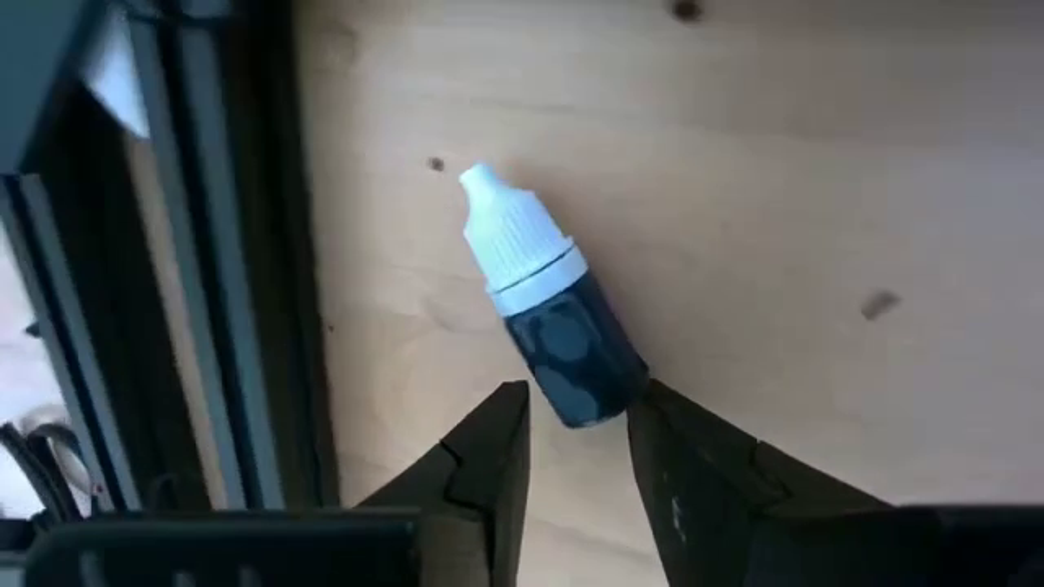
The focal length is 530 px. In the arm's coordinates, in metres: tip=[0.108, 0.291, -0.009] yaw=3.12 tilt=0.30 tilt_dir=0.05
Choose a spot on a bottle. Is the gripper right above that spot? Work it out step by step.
Bottle: at (584, 364)
Going straight down, the gripper lands at: (575, 391)
Offset right in the image ~ 0.004 m
Offset up in the image ~ 0.014 m
Image right, in the arm's axes = (cos(yaw), sin(yaw)) = (cos(3.12), sin(3.12)) = (-1.000, 0.022)
Image up, in the arm's axes = (-sin(yaw), cos(yaw)) = (-0.022, -1.000)
Move = offset right * image right + offset up * image up = 0.004 * (-1.000, 0.022) + 0.014 * (-0.022, -1.000) = (-0.004, -0.014) m
Target = tip + move = (0.108, 0.291) + (-0.004, -0.014) = (0.104, 0.277) m
Length of the move = sqrt((-0.004)**2 + (-0.014)**2) = 0.015 m
Lined up (within 0.02 m)? 0.015 < 0.02, so yes
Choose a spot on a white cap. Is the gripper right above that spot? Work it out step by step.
White cap: at (516, 238)
Going straight down, the gripper lands at: (575, 391)
Offset right in the image ~ -0.009 m
Offset up in the image ~ 0.035 m
Image right, in the arm's axes = (cos(yaw), sin(yaw)) = (cos(3.12), sin(3.12)) = (-1.000, 0.022)
Image up, in the arm's axes = (-sin(yaw), cos(yaw)) = (-0.022, -1.000)
Move = offset right * image right + offset up * image up = -0.009 * (-1.000, 0.022) + 0.035 * (-0.022, -1.000) = (0.008, -0.035) m
Target = tip + move = (0.108, 0.291) + (0.008, -0.035) = (0.116, 0.256) m
Length of the move = sqrt(0.008**2 + (-0.035)**2) = 0.036 m
Lined up (within 0.02 m)? 0.036 >= 0.02, so no
